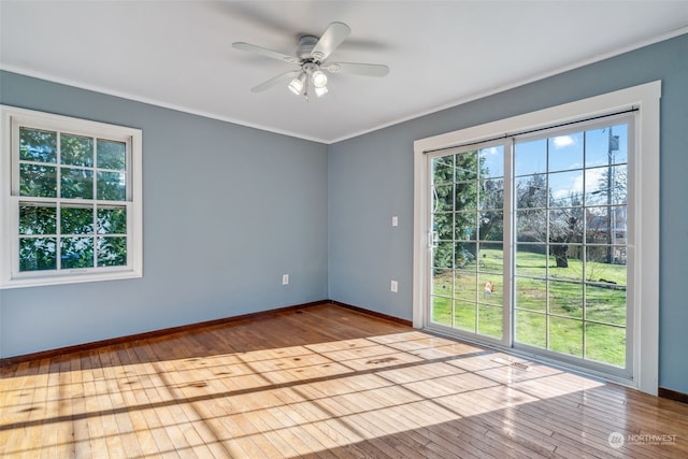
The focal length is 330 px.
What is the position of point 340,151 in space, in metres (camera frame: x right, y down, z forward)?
(-0.05, -1.14, 4.87)

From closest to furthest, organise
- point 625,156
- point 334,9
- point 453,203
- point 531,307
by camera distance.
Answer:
point 334,9, point 625,156, point 531,307, point 453,203

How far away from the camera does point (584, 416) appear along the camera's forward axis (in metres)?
2.05

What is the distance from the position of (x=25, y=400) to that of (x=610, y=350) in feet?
13.6

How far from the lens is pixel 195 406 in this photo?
85.0 inches

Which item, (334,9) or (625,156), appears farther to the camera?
(625,156)

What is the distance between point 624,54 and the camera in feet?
7.96

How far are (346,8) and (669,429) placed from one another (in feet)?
10.1

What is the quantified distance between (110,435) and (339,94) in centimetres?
308

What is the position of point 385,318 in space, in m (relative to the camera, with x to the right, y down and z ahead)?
(0.52, 1.12, 4.18)

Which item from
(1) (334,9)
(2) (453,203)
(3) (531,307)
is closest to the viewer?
(1) (334,9)

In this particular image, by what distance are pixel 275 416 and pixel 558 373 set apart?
7.18 ft

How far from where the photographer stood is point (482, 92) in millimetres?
3191

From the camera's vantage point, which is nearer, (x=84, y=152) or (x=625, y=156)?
(x=625, y=156)

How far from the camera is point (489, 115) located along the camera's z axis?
321 cm

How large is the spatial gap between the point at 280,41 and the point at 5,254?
9.24 feet

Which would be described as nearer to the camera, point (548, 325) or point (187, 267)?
point (548, 325)

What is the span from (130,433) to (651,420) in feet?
9.95

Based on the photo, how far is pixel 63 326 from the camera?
300 centimetres

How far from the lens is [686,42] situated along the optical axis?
2178 millimetres

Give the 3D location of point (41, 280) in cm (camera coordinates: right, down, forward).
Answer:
(-262, 44, 289)

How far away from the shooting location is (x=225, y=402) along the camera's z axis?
2217 mm

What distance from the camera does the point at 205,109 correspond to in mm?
3701
